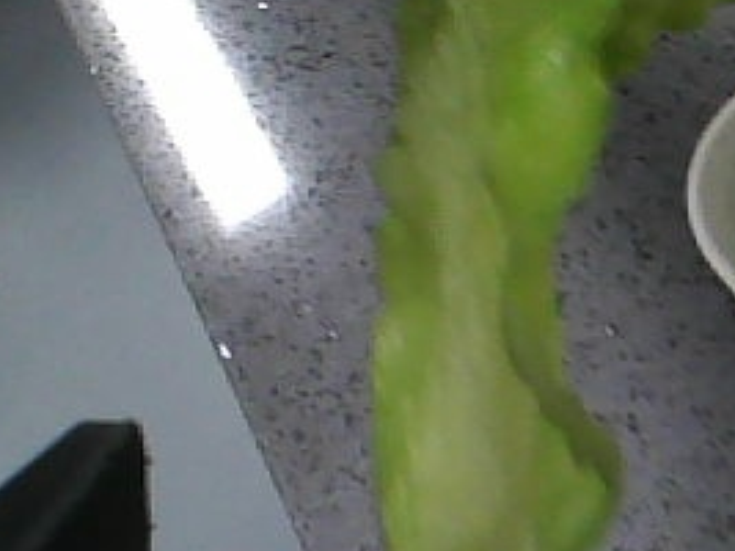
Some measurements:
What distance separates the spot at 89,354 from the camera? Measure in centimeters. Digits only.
141.8

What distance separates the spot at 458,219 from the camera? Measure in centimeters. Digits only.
14.0

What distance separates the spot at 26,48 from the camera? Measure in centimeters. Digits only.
167.8

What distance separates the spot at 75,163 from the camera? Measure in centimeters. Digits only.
155.5

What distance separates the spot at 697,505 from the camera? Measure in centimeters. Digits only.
28.2

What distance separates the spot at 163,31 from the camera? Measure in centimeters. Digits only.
41.3

